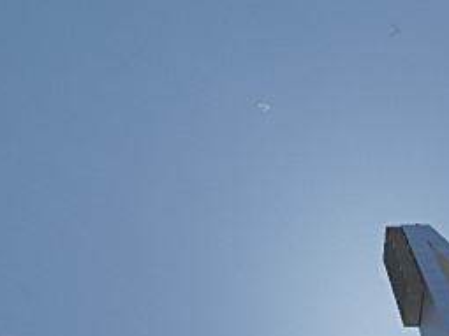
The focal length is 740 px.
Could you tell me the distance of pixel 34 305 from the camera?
0.18 meters

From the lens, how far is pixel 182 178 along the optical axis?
0.17 metres

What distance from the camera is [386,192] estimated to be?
167mm

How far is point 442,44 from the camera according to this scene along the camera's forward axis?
15.2 centimetres

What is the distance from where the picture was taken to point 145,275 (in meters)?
0.18

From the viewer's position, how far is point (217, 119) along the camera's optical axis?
15.9 centimetres

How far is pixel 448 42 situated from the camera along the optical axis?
152 millimetres

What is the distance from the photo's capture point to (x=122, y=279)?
17.8cm

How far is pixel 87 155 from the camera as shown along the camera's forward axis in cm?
16.3

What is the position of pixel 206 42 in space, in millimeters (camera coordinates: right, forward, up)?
(-4, 152, 26)
